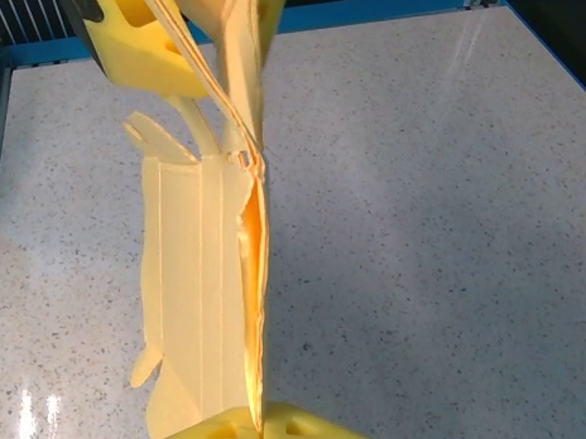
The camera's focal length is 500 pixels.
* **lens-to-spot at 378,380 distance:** 40.1 centimetres
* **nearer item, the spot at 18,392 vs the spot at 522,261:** the spot at 18,392
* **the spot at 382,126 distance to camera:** 58.9 centimetres
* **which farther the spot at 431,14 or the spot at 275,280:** the spot at 431,14
